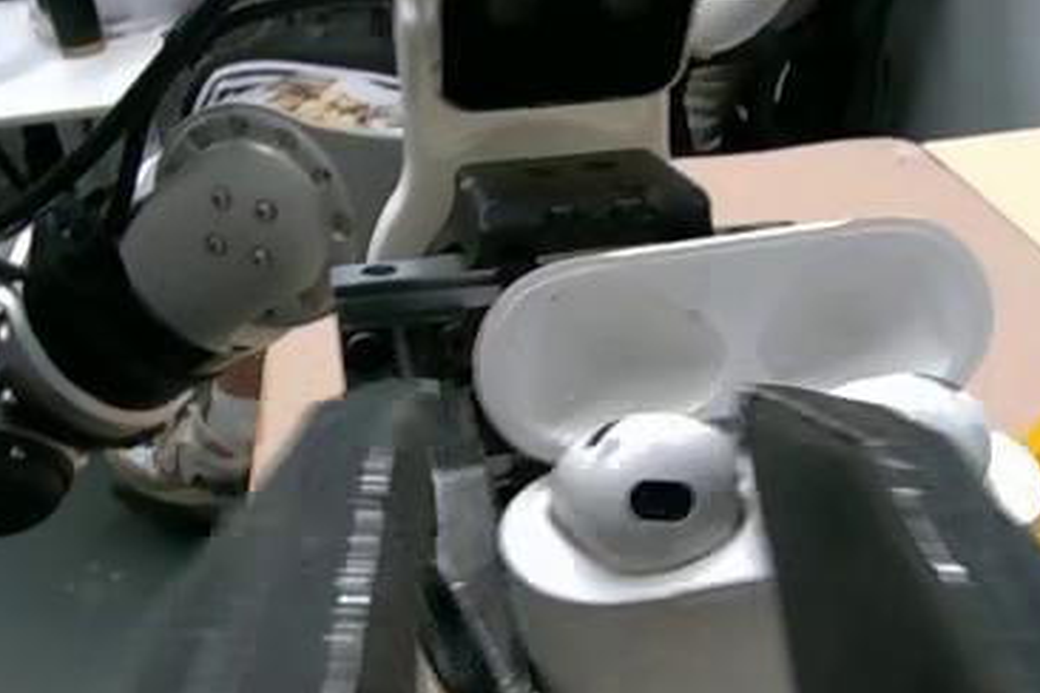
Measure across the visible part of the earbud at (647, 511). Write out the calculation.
True size: about 1.6 cm
Endpoints: (638, 415), (654, 573)
Size in pixels = sqrt((654 - 638)^2 + (573 - 415)^2) = 159 px
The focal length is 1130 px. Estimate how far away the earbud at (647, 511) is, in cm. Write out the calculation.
Depth = focal length * true size / size in pixels = 1130 * 1.6 / 159 = 11.4 cm
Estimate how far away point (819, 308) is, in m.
0.12
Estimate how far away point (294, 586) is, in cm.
6.5
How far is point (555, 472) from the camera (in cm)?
11.8
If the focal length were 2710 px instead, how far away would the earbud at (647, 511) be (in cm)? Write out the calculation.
Depth = focal length * true size / size in pixels = 2710 * 1.6 / 159 = 27.3 cm
